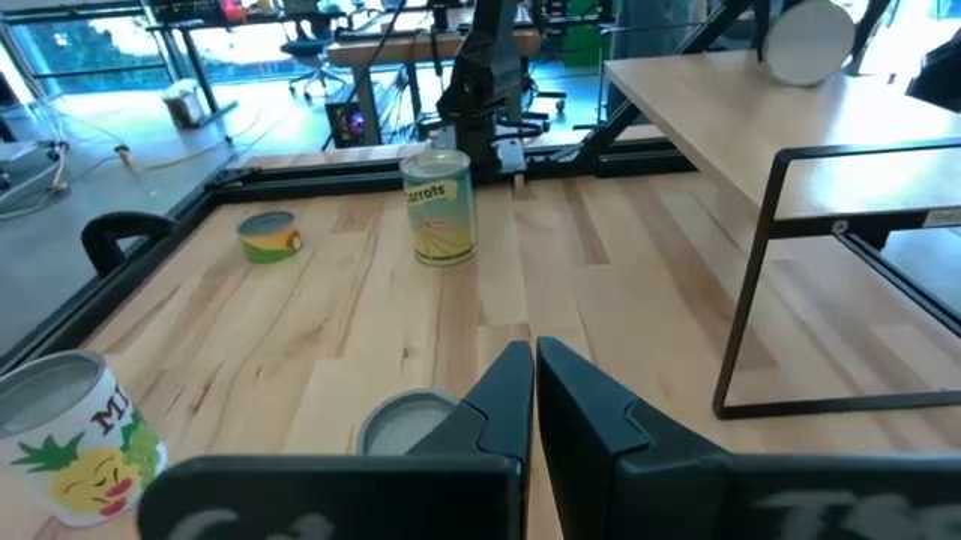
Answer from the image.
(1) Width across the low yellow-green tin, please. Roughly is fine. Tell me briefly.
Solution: Around 57 mm across.
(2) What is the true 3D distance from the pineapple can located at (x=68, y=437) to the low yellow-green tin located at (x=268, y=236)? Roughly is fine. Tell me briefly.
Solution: About 290 mm.
